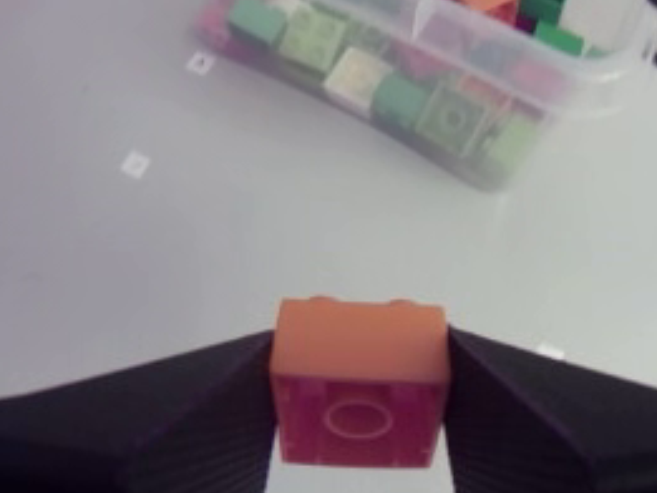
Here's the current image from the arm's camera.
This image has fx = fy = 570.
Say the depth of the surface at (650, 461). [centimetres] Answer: 4.0 cm
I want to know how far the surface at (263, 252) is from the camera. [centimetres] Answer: 33.5 cm
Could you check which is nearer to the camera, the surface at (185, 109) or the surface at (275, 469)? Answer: The surface at (275, 469)
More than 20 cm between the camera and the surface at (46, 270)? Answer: Yes
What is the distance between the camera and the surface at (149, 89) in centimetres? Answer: 37.8 cm
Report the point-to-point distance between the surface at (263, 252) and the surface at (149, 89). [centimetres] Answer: 14.9 cm
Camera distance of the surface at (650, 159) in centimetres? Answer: 31.5 cm
